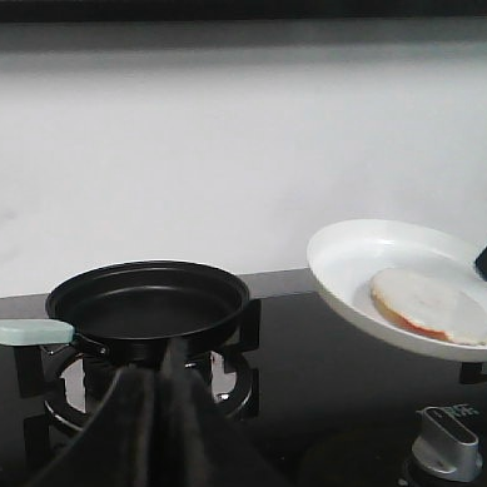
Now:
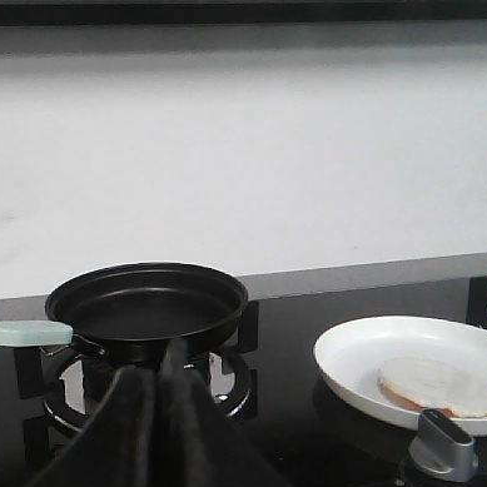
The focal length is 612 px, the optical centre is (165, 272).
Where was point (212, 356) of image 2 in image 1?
[213, 354]
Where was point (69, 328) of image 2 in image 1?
[70, 327]
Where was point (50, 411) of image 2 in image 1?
[51, 410]
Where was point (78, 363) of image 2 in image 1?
[78, 362]
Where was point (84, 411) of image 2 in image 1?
[85, 410]
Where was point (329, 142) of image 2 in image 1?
[331, 139]
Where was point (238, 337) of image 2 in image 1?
[239, 336]
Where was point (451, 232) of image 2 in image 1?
[453, 230]
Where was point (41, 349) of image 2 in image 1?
[42, 348]
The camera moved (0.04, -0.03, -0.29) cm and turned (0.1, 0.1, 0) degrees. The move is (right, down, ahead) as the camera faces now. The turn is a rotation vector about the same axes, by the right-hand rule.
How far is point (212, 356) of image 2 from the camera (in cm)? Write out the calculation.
Match in image 1: (213, 354)
Lens distortion: small
With the camera's turn undone = (213, 354) rotated by (-0.1, -0.1, 0) degrees = (212, 355)
Shift in y = 355 - 356 = -1 px, too small to triangulate
Estimated depth ~ 56.7 cm
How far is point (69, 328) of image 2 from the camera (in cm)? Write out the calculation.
Match in image 1: (70, 327)
Lens distortion: small
With the camera's turn undone = (70, 327) rotated by (-0.1, -0.1, 0) degrees = (69, 328)
Shift in x = 69 - 69 = 0 px, too small to triangulate
Estimated depth ~ 41.3 cm
